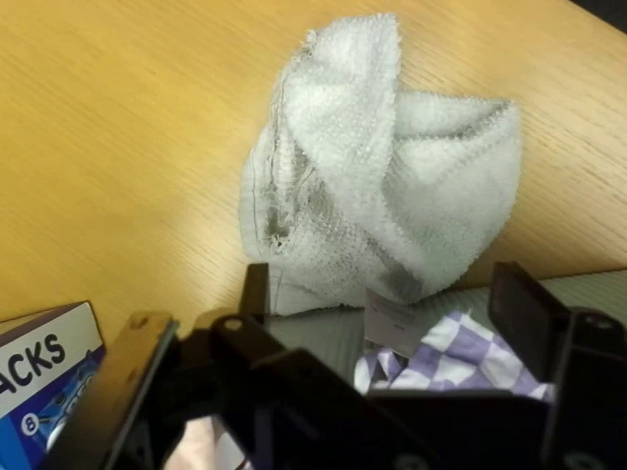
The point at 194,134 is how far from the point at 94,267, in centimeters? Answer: Roughly 14.7cm
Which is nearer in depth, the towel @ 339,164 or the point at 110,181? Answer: The towel @ 339,164
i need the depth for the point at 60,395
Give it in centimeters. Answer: Roughly 34.8cm
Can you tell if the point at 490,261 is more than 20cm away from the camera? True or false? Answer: True
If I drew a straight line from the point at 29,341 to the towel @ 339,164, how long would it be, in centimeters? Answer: Roughly 25.6cm
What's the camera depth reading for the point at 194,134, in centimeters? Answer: Roughly 37.4cm
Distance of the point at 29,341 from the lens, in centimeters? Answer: Roughly 33.7cm
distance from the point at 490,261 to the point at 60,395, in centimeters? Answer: Roughly 33.2cm
